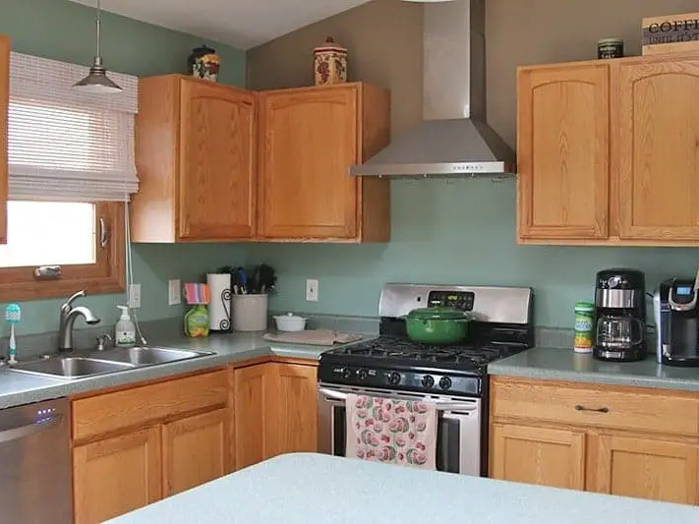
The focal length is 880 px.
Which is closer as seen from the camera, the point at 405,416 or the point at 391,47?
the point at 405,416

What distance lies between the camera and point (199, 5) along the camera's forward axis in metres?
4.01

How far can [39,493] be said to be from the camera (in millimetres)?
2911

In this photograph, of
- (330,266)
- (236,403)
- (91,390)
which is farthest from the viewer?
(330,266)

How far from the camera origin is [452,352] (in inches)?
149

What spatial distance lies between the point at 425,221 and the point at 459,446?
122 cm

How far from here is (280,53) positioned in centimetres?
464

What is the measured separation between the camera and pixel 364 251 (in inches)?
176

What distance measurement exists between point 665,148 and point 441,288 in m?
1.25

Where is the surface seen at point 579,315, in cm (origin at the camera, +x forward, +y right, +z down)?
(378, 98, 23)

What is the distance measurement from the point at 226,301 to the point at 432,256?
1.04 meters

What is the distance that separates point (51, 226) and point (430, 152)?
1.66m

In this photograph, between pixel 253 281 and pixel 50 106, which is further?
pixel 253 281

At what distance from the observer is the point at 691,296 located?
3.39 meters

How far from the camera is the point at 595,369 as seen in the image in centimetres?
339

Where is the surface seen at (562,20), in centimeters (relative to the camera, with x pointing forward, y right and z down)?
(393, 95, -107)

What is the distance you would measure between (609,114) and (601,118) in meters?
0.03

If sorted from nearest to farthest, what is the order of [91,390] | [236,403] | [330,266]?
[91,390] → [236,403] → [330,266]

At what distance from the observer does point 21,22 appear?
355cm

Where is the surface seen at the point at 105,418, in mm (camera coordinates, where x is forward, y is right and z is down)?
(3160, -872, 559)

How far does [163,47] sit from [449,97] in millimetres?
1385

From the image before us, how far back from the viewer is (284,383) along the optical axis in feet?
13.0
